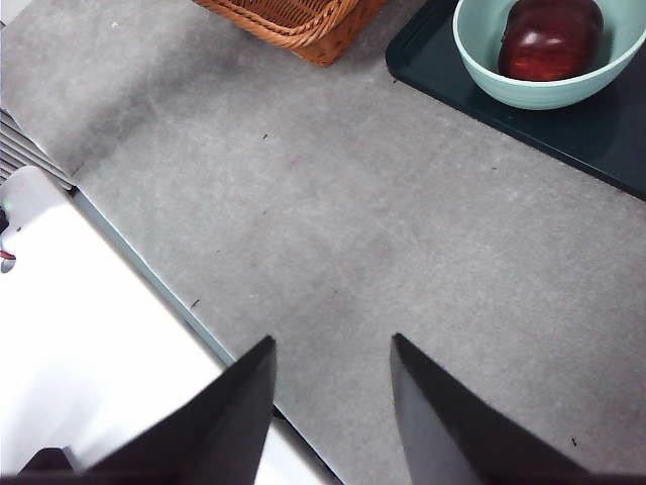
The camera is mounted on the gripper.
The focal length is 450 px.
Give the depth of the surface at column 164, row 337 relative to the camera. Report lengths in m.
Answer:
Approximately 0.360 m
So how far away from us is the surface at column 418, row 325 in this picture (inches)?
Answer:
Approximately 11.9 in
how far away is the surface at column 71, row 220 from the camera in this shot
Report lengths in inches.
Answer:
Approximately 17.4 in
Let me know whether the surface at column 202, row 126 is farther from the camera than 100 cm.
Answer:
No
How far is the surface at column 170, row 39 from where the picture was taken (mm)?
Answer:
Approximately 505 mm
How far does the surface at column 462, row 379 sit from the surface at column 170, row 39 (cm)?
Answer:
Approximately 45.9 cm
